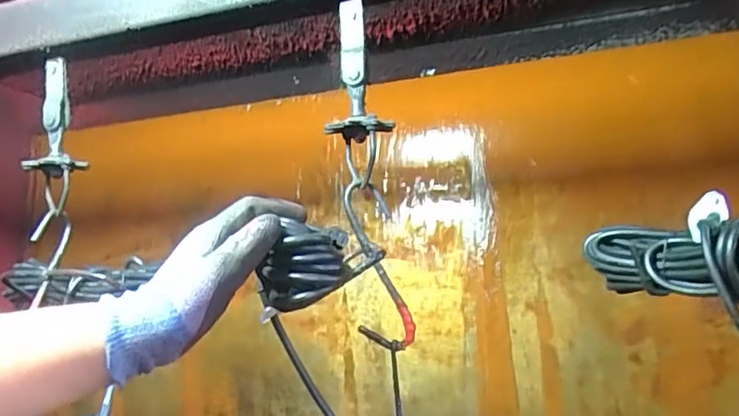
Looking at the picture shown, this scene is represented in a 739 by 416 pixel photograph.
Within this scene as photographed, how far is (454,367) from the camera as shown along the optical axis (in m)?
1.29

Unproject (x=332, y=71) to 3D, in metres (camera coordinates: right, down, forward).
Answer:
(-0.100, -0.371, 1.532)

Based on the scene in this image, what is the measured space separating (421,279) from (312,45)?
667 millimetres

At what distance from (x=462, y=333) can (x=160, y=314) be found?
98.6 centimetres

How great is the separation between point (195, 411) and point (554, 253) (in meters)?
0.96

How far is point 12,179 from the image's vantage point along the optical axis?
5.326ft

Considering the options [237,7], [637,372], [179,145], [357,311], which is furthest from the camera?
[179,145]

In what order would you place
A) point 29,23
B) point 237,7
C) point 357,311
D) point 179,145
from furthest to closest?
point 179,145, point 357,311, point 29,23, point 237,7

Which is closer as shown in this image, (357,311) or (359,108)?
(359,108)

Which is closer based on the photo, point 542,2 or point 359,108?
point 359,108

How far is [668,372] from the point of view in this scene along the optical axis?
117.8cm

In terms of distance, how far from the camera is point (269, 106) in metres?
1.47

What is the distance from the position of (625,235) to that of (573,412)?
2.592ft

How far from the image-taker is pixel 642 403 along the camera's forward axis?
118.8cm

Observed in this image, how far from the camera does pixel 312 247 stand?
43.6 cm

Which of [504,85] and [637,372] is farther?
[504,85]

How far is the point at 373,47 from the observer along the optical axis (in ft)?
4.99

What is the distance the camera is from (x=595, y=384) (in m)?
1.22

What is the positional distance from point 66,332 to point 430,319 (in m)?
1.00

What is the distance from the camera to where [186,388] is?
144.9 centimetres

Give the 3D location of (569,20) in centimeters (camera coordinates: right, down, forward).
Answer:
(47.8, -44.8, 136.3)

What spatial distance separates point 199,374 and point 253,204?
3.673ft

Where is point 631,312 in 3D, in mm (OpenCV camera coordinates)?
(545, 217, 1206)
